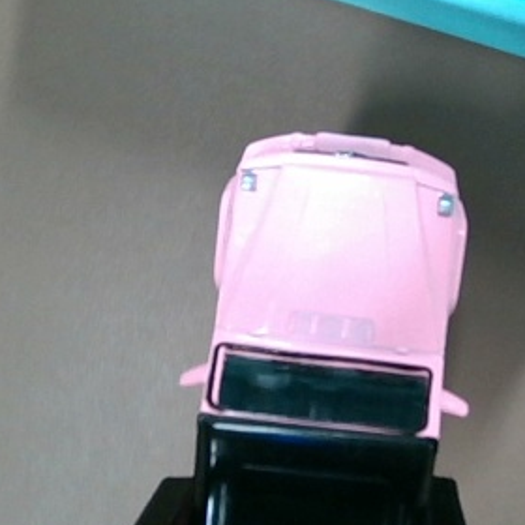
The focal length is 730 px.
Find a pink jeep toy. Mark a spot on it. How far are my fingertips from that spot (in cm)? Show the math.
Where the fingertips would meet: pixel (310, 518), depth ≈ 16.4 cm
Pink jeep toy: pixel (344, 227), depth ≈ 13.5 cm
Forward = object depth - fingertip depth = 13.5 - 16.4 = -2.9 cm
Right of the fingertips ≈ 0.8 cm
Down from the fingertips ≈ -6.5 cm
Distance = √(forward² + right² + down²) = √((-2.9)² + 0.8² + (-6.5)²) = 7.2 cm
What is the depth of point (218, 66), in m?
0.222
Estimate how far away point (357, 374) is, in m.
0.133
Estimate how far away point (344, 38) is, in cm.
21.9
